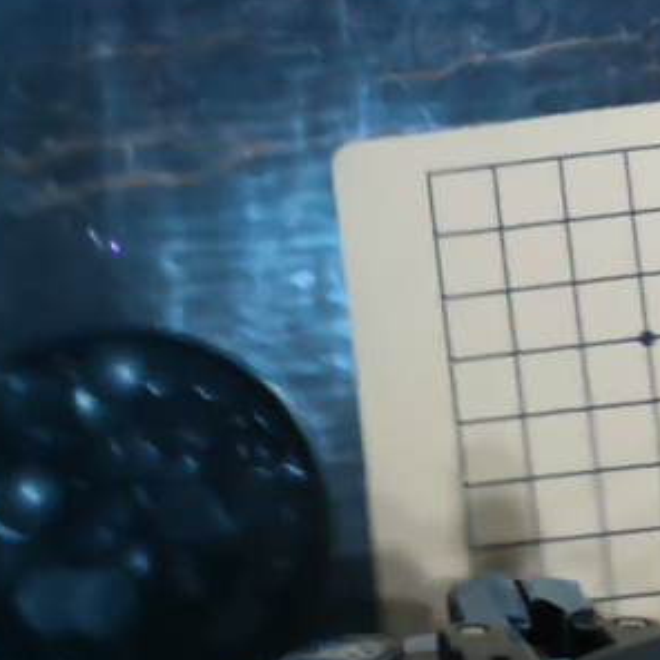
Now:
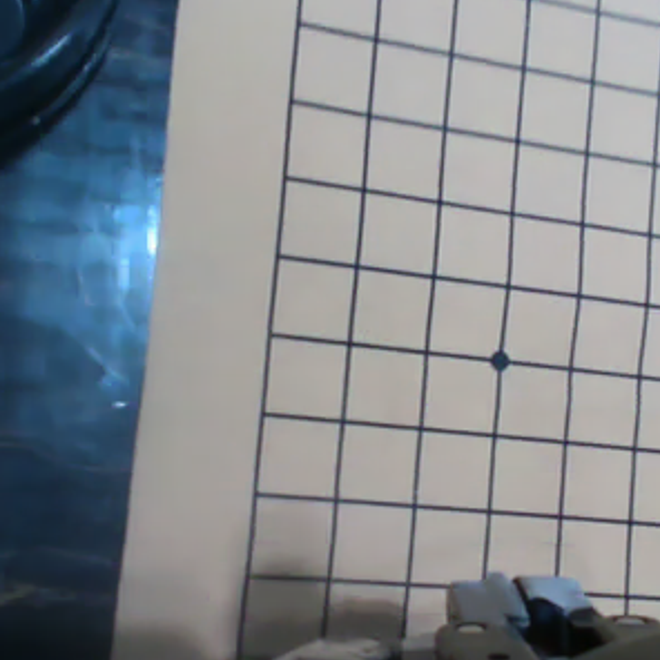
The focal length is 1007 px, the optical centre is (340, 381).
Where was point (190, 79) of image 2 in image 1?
[393, 557]
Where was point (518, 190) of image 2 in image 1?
out of view
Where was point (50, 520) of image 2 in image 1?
out of view
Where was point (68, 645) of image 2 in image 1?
out of view
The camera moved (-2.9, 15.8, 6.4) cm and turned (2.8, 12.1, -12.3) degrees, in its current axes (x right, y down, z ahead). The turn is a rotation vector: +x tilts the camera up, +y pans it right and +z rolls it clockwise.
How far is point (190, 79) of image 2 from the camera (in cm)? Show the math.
Match in image 1: (393, 557)
Lens distortion: small
Corrected for the turn = (393, 557) rotated by (-2.8, -12.1, 12.3) degrees = (135, 595)
Parallax in y = 595 − 79 = 516 px
Pixels from centre = 595 − 381 = 214 px
Depth = (focal length × move down − pixels from centre × move ahead) ÷ parallax = (1007 × 15.8 − 214 × 6.4) ÷ 516 = (15910.6 − 1369.6) ÷ 516 = 14541 ÷ 516 = 28.2 cm
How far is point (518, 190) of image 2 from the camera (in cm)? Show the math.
Match in image 1: out of view, so can't triangulate
Depth ≈ 30.8 cm
